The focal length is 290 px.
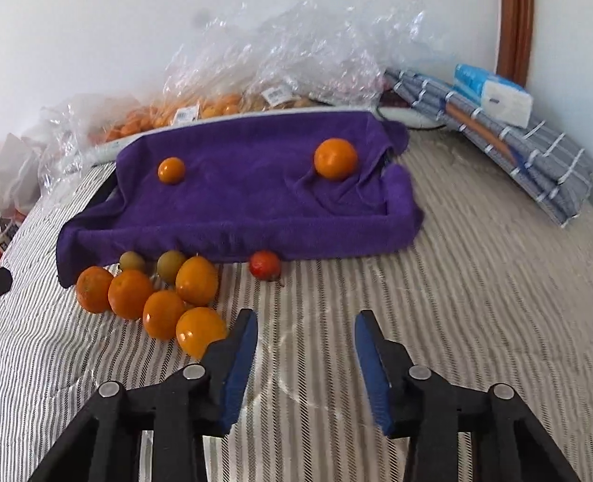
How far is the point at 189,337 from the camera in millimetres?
164

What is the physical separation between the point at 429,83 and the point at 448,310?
294 mm

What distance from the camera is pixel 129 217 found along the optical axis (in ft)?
0.94

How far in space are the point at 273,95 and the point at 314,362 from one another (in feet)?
1.23

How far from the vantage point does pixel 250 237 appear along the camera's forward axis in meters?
0.21

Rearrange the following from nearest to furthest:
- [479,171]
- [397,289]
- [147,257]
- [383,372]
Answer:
[383,372]
[397,289]
[147,257]
[479,171]

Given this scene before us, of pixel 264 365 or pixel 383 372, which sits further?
pixel 264 365

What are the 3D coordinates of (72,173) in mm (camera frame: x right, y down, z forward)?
(-381, -114, 371)

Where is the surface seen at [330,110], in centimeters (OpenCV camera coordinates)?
(4.2, -16.6, 34.0)

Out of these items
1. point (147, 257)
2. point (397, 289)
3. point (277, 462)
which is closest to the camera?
point (277, 462)

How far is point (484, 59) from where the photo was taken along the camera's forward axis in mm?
425

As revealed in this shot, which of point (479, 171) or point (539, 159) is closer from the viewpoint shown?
point (539, 159)

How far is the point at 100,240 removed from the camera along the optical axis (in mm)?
226

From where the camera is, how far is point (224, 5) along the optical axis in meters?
0.37

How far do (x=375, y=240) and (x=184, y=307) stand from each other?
0.472 feet

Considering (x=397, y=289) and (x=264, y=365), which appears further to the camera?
(x=397, y=289)

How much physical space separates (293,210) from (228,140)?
17.0cm

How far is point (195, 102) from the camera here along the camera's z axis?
428 mm

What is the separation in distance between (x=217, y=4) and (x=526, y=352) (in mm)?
621

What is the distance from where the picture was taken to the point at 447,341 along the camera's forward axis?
165mm

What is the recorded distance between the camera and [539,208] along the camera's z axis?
23.9cm

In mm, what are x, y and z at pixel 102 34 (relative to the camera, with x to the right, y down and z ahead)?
(-389, -409, 364)

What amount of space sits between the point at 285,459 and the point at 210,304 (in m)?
0.12
